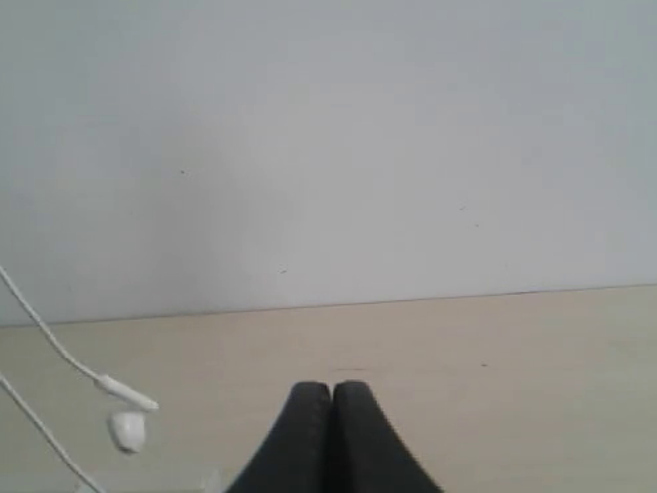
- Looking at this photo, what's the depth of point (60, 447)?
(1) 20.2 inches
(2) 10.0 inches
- 1
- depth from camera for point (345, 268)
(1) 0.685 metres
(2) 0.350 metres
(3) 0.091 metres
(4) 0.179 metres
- 1
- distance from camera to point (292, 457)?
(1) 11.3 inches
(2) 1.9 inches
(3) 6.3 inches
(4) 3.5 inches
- 4
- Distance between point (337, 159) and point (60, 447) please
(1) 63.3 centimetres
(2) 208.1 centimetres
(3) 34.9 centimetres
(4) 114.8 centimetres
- 3
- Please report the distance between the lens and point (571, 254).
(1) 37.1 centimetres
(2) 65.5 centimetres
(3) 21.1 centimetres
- 2
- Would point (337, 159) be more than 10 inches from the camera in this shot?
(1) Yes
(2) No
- 1
